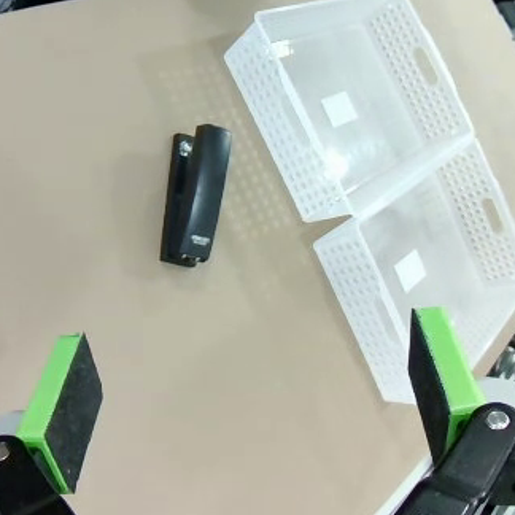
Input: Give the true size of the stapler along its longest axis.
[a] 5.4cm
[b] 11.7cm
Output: b
